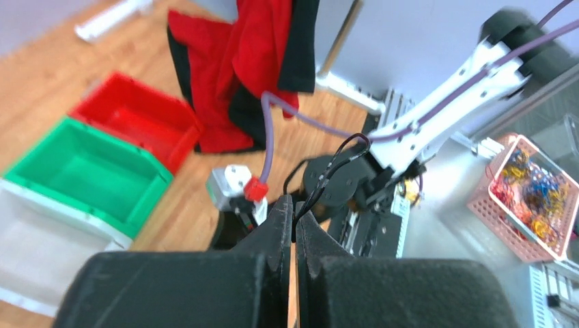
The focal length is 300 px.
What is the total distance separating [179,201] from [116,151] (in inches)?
5.18

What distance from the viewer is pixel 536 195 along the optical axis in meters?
0.79

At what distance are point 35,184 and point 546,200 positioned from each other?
1.08 metres

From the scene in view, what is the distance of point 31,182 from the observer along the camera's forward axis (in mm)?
397

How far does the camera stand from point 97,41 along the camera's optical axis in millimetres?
634

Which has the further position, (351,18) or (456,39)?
(456,39)

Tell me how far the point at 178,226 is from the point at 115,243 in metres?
0.10

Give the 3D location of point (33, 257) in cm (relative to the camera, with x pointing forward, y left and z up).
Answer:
(41.9, 37.6, -13.1)

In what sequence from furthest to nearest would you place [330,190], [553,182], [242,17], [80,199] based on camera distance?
[553,182] → [80,199] → [242,17] → [330,190]

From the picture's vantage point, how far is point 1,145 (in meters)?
0.48

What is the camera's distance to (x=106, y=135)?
46.1 cm

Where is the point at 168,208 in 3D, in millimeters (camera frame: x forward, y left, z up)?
(514, 221, -73)

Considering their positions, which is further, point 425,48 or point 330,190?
point 425,48

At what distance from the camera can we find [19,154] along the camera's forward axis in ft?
1.58

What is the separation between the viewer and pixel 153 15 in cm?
72.2

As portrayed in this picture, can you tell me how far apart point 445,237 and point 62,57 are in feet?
2.97

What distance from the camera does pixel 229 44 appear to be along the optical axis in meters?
0.48
